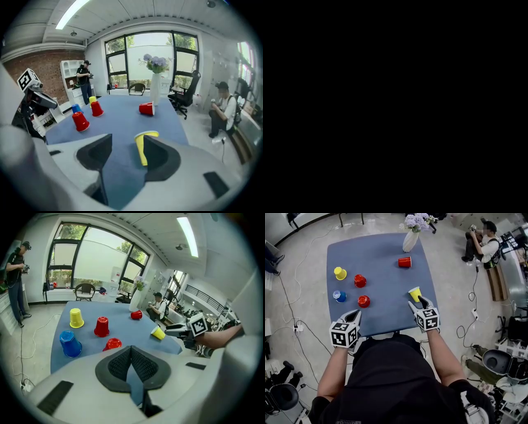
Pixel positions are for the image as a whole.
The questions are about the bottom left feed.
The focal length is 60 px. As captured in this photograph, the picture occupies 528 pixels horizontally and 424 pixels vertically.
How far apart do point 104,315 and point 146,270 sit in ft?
9.706

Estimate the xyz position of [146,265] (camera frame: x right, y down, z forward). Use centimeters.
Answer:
(71.6, -233.3, 234.1)

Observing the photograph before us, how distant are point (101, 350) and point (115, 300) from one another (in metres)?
1.954

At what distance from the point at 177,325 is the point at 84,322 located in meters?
0.518

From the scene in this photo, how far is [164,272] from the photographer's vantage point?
2774 millimetres

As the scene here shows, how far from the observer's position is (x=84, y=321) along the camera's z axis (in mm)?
301

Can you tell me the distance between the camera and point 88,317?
13.46 inches

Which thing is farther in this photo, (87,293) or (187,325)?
(87,293)

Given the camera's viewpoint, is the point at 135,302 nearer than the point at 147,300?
Yes

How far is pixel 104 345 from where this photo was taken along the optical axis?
240mm

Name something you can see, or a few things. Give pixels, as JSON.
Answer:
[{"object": "blue cup", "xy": [69, 343]}]

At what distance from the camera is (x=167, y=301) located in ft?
12.584

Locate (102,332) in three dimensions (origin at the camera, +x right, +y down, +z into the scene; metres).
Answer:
(-0.128, 0.075, 0.265)

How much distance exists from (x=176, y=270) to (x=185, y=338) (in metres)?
3.852

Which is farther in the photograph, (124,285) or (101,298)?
(124,285)

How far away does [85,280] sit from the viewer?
163.5 cm

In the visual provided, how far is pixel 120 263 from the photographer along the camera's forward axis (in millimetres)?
1873

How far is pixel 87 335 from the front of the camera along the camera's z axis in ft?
0.798
